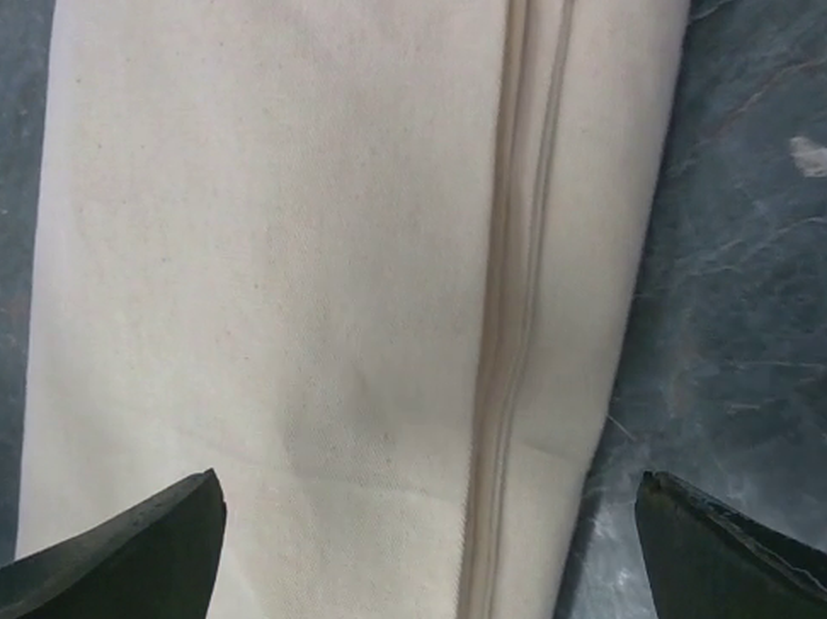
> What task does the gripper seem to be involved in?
Handling or folding fabric
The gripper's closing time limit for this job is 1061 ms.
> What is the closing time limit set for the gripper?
1061 ms
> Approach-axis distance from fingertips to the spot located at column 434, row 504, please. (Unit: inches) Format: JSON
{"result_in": 0.4}
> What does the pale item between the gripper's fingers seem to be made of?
It seems to be made of woven cloth.
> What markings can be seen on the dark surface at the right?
Pale streaks and blotches
